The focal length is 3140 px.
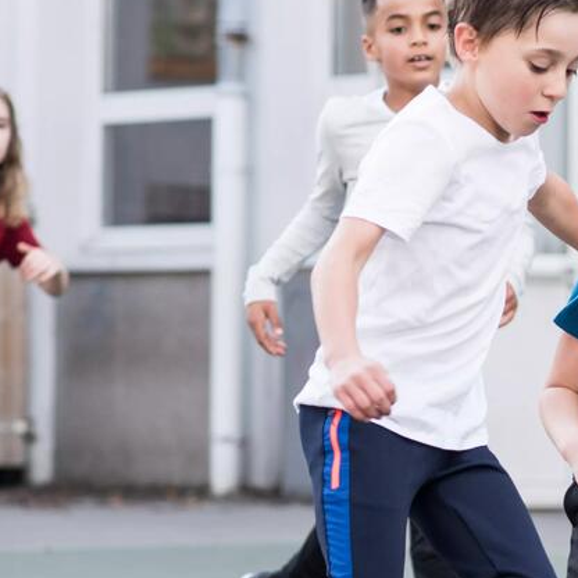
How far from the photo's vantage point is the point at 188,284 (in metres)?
17.4

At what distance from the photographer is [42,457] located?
18.0 metres

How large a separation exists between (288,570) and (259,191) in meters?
8.41

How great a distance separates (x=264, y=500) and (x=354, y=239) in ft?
36.6

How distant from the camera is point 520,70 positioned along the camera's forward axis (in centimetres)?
545

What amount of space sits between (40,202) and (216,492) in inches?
97.3

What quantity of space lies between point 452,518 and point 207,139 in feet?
40.9

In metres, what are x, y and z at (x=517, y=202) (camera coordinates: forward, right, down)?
(5.58, 0.41, -0.15)

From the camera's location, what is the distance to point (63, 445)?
18.0 meters

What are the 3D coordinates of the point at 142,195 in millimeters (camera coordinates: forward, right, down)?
(18294, -851, -545)

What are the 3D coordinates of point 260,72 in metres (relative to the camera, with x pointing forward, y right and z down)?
(16.86, -0.15, -1.16)

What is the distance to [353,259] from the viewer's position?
5.33 m

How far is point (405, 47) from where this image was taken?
779cm

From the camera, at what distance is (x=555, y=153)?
15756 millimetres

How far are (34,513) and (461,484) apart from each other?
10.4m

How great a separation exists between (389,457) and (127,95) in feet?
42.9

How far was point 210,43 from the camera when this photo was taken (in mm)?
17940

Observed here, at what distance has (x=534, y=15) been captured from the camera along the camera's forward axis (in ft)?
17.8
